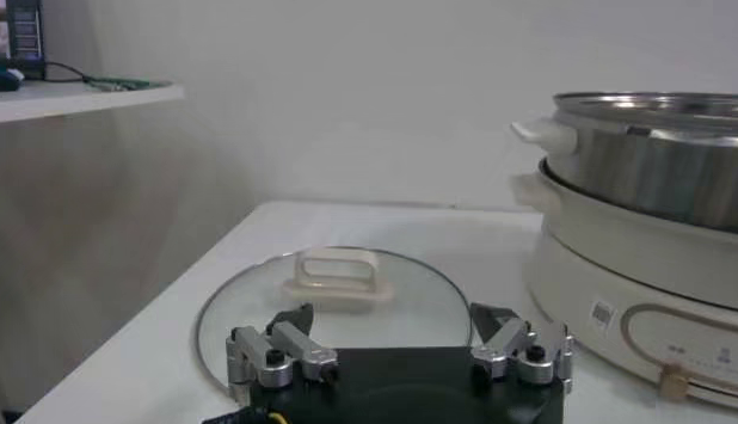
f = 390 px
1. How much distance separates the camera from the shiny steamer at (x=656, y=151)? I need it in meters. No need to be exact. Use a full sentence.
The shiny steamer at (x=656, y=151) has a depth from the camera of 0.27 meters.
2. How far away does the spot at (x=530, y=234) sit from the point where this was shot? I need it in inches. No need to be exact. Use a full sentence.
The estimated depth of the spot at (x=530, y=234) from the camera is 24 inches.
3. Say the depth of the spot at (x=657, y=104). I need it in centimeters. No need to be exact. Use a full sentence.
Looking through the camera, the spot at (x=657, y=104) is about 46 centimeters away.
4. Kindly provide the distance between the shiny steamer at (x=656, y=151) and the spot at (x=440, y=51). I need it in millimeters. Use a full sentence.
As the crow flies, the shiny steamer at (x=656, y=151) to the spot at (x=440, y=51) is 432 millimeters.
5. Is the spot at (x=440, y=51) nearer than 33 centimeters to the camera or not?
no
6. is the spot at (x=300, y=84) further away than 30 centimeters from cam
yes
